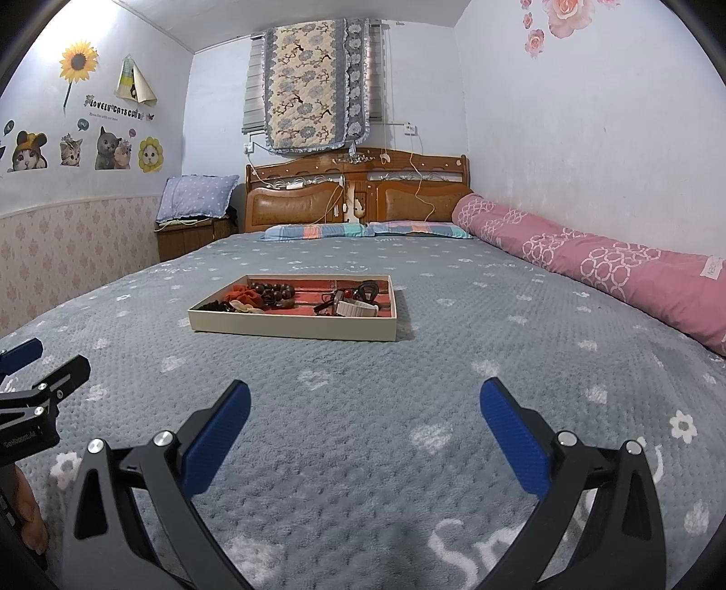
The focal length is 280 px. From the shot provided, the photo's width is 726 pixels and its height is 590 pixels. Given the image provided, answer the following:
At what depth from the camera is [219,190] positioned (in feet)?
6.028

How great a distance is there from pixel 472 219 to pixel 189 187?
2.113 meters

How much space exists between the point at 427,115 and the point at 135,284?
2279 millimetres

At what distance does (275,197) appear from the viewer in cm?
198.9

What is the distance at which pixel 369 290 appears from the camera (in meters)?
0.494

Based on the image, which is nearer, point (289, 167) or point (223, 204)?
point (223, 204)

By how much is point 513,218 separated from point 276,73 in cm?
215.5

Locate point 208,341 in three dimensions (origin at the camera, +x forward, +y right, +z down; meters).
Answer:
(0.368, -0.232, 0.066)

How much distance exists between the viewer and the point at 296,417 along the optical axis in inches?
9.24

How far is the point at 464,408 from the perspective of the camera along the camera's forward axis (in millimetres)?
236

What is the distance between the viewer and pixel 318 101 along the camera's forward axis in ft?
5.971

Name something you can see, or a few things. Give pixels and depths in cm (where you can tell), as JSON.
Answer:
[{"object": "dark wooden bead bracelet", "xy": [272, 291]}, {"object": "rolled pink quilt", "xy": [604, 268], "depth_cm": 54.8}]

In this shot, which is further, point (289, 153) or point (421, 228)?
point (289, 153)

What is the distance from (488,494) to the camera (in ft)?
0.457

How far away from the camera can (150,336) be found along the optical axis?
366 millimetres

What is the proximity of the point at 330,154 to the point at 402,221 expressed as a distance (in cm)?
80.9

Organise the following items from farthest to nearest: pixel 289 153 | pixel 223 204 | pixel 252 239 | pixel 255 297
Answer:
pixel 289 153
pixel 223 204
pixel 252 239
pixel 255 297

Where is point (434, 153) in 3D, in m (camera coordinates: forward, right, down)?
(2.010, 0.568, -1.172)
